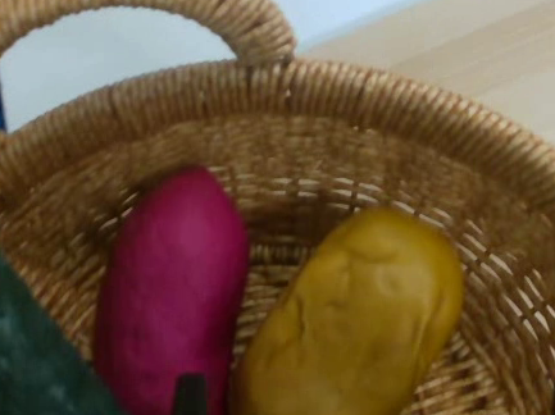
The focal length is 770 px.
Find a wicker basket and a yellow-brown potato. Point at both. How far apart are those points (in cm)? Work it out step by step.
Wicker basket: pixel (312, 141), depth ~ 24.3 cm
Yellow-brown potato: pixel (340, 356), depth ~ 21.7 cm
Difference in the image plane ~ 6.5 cm
Depth difference = 24.3 - 21.7 = 2.6 cm
Straight-line distance = sqrt(difference in the image plane**2 + depth difference**2) = sqrt(6.5**2 + 2.6**2) = 7.0 cm
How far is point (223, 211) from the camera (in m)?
0.25
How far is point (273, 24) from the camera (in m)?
0.21
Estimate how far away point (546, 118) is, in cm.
29.2
